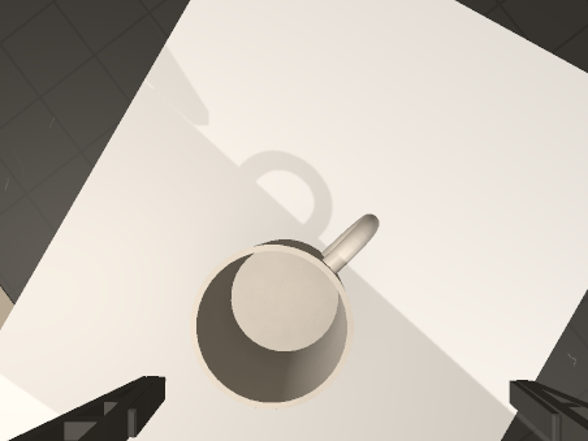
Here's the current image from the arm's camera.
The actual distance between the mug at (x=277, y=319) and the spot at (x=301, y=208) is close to 74 mm.
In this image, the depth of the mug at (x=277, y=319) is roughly 341 mm.
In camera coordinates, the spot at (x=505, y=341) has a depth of 338 mm.
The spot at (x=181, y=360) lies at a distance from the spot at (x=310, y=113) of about 185 mm.
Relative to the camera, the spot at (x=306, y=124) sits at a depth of 346 mm.
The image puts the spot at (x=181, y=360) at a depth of 347 mm.
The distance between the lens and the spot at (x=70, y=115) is 353 mm.
